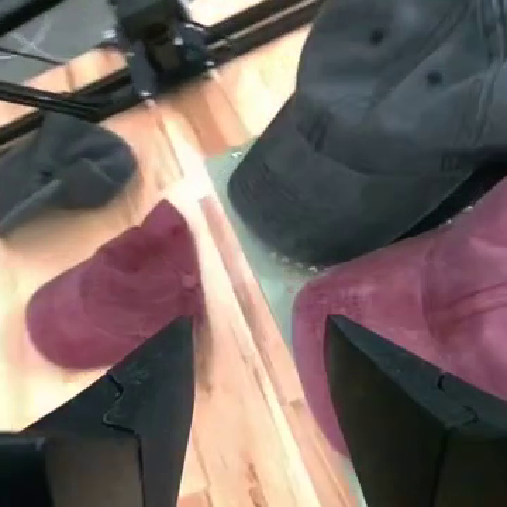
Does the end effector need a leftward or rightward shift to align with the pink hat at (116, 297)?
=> left
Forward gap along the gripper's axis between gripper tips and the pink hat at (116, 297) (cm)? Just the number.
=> 36.0
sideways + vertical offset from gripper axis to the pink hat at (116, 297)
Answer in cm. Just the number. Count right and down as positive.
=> [-13.0, 16.9]
